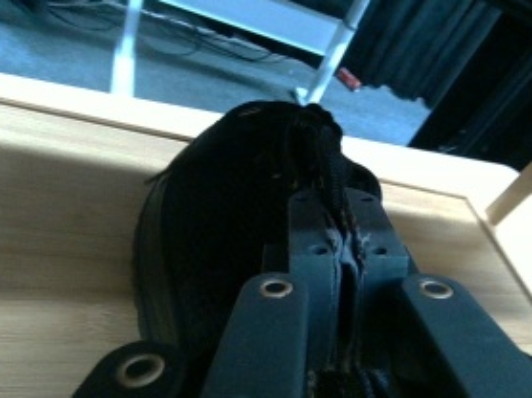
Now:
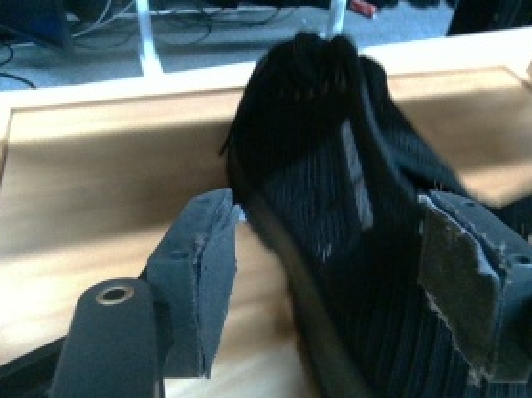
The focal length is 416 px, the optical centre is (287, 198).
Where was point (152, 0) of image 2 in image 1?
[148, 1]
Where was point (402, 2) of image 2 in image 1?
[385, 87]
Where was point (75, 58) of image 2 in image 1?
[46, 26]
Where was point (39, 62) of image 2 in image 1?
[4, 16]
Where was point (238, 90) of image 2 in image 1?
[183, 140]
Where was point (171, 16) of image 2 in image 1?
[163, 21]
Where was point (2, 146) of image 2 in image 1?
out of view
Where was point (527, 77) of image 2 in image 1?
[484, 218]
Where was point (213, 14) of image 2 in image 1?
[205, 35]
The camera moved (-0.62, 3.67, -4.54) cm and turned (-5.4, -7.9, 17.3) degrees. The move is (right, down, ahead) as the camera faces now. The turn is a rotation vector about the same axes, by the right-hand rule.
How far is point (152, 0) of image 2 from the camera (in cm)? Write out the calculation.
In image 1: (148, 1)
Lens distortion: small
With the camera's turn undone = (148, 1) rotated by (5.4, 7.9, -17.3) degrees = (147, 4)
Shift in x = 147 - 152 = -5 px, too small to triangulate
Estimated depth ≈ 175.6 cm
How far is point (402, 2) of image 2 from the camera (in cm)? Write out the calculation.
In image 1: (385, 87)
Lens distortion: small
With the camera's turn undone = (385, 87) rotated by (5.4, 7.9, -17.3) degrees = (404, 4)
Shift in x = 404 - 402 = 2 px, too small to triangulate
Estimated depth ≈ 222.8 cm
